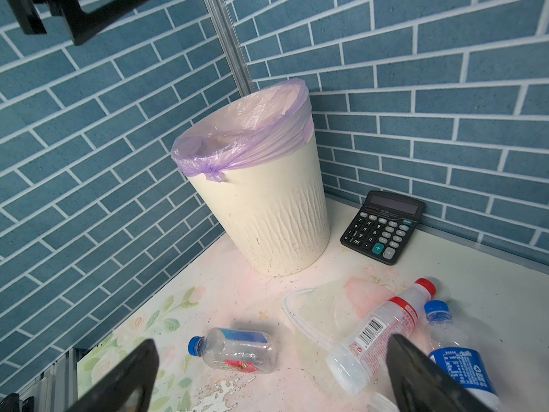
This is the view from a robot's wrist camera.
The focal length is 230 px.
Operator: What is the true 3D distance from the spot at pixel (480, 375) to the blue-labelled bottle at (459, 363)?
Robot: Roughly 19 mm
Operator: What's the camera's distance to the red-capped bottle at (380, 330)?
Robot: Roughly 325 mm
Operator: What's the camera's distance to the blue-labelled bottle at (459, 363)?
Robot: Roughly 270 mm
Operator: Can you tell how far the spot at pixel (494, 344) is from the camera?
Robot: Roughly 318 mm
